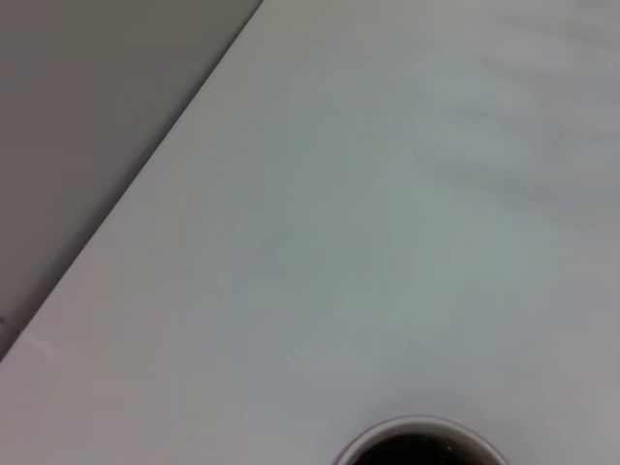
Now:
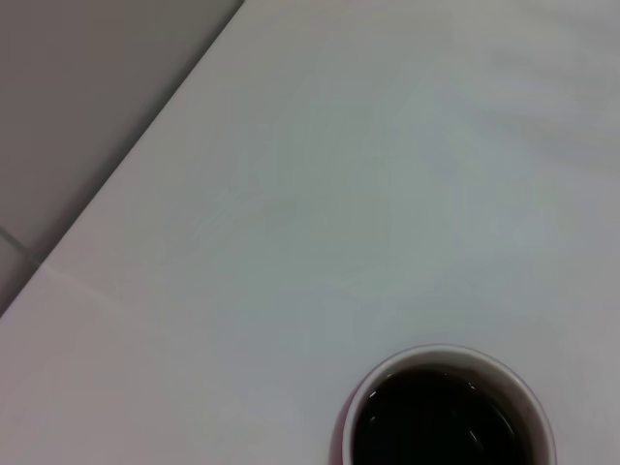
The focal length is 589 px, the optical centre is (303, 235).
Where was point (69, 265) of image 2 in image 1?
[50, 332]
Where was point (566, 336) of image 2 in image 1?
[543, 392]
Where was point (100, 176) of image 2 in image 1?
[81, 239]
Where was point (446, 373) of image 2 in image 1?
[425, 439]
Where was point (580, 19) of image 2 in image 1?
[546, 75]
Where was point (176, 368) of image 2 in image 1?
[159, 436]
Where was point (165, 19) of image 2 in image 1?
[144, 86]
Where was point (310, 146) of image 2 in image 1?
[289, 205]
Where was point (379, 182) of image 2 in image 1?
[357, 240]
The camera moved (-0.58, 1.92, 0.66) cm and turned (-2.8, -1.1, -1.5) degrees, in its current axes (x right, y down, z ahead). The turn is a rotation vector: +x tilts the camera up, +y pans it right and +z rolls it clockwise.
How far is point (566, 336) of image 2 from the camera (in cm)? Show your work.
Match in image 1: (543, 392)
Lens distortion: small
Without the rotation = (543, 392) rotated by (2.8, 1.1, 1.5) degrees = (549, 369)
Parallax in y = 369 - 336 = 33 px
Pixels from centre = 369 - 235 = 134 px
Depth = (focal length · move down - pixels from centre · move ahead) / parallax = (589 · 1.92 - 134 · 0.66) / 33 = (1130.88 - 88.44) / 33 = 1042.44 / 33 = 31.6 cm
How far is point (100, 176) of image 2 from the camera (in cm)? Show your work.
Match in image 1: (81, 239)
Lens distortion: small
Without the rotation = (81, 239) rotated by (2.8, 1.1, 1.5) degrees = (94, 205)
Parallax in y = 205 - 176 = 29 px
Pixels from centre = 205 - 235 = -30 px
Depth = (focal length · move down - pixels from centre · move ahead) / parallax = (589 · 1.92 - (-30) · 0.66) / 29 = (1130.88 - (-19.8)) / 29 = 1150.68 / 29 = 39.7 cm
